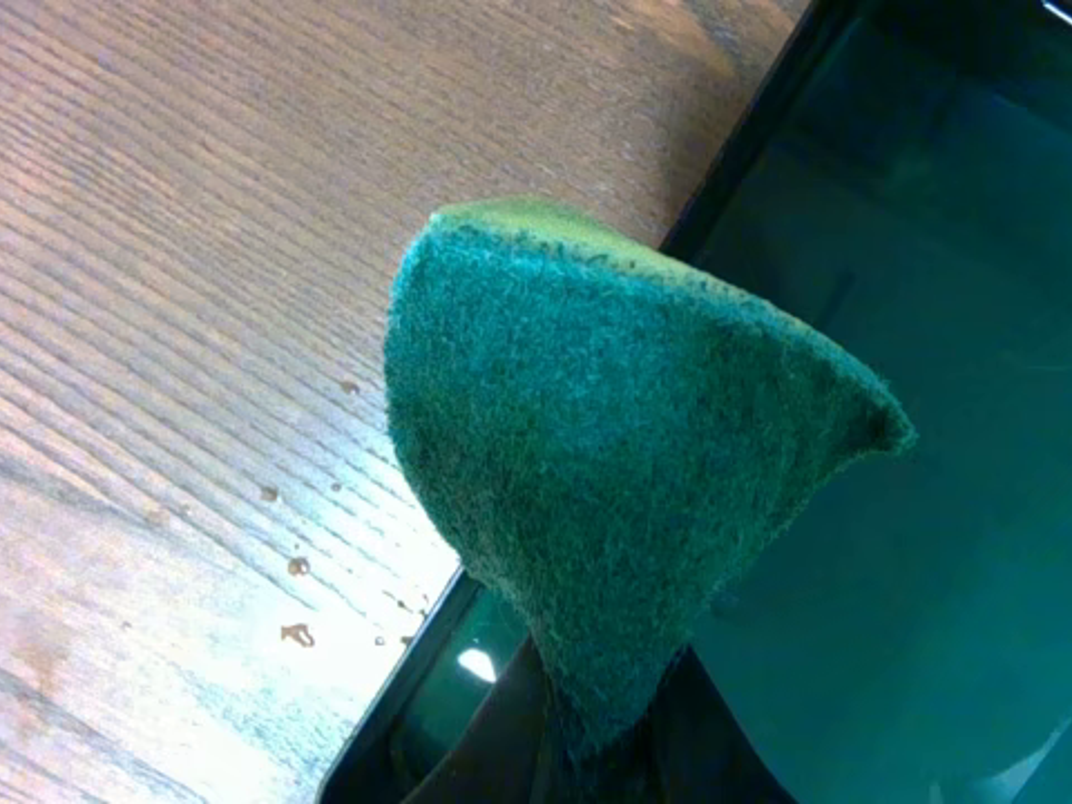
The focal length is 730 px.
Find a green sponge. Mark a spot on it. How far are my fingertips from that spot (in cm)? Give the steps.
Where the fingertips would meet: pixel (596, 659), depth ≈ 9.5 cm
Green sponge: pixel (621, 447), depth ≈ 7.4 cm
Ahead = object depth - fingertip depth = 7.4 - 9.5 = -2.1 cm
Right of the fingertips ≈ 0.3 cm
Down from the fingertips ≈ -2.9 cm
Distance = √(ahead² + right² + down²) = √((-2.1)² + 0.3² + (-2.9)²) = 3.6 cm
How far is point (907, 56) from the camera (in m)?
0.177
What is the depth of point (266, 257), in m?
0.193
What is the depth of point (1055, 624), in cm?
19.3
